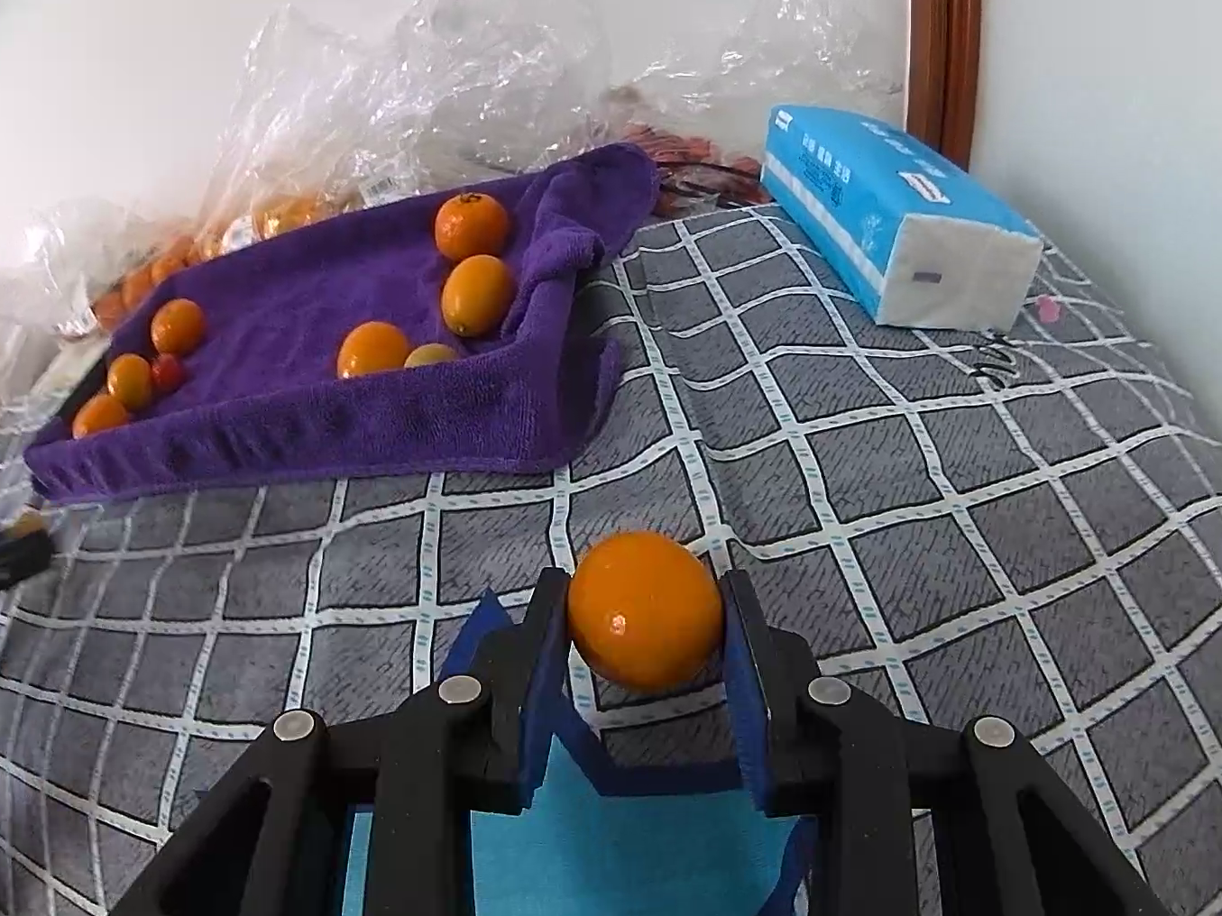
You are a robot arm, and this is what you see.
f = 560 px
Assuming grippers parked at each side edge of the image and the closer one picks things up, will the right gripper pick up the small red fruit at x=170, y=373?
(A) no (B) yes

(A) no

If the picture were gradually cropped from its right side, which of the small red fruit at x=170, y=373 or the orange at x=646, y=609 would survive longer?
(A) the small red fruit (B) the orange

(A) the small red fruit

Explaining to a person looking back at the camera: is the blue tissue pack on their left or right relative to the orange at x=646, y=609?
(A) right (B) left

(B) left

If the robot was trying to centre the blue tissue pack, did its aim overshoot to the right?
(A) no (B) yes

(A) no

For an observer way out past the orange at x=646, y=609 and the small red fruit at x=170, y=373, facing the camera, which would be the foreground object, the orange at x=646, y=609 or the small red fruit at x=170, y=373?
(A) the orange (B) the small red fruit

(B) the small red fruit

If the only one of the blue tissue pack and the orange at x=646, y=609 left unmoved is the one nearest the lens, is the orange at x=646, y=609 left unmoved?
(A) yes (B) no

(A) yes

